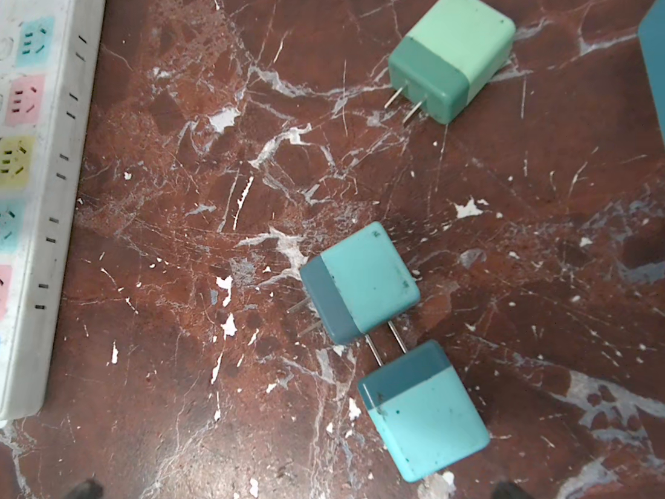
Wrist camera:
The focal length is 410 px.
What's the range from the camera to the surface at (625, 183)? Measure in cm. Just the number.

20.3

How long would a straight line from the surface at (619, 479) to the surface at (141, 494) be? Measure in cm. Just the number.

24.0

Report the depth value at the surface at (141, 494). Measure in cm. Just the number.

22.6

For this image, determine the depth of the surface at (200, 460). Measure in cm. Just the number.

22.2

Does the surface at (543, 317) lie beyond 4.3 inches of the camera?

yes

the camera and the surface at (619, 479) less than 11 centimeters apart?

no

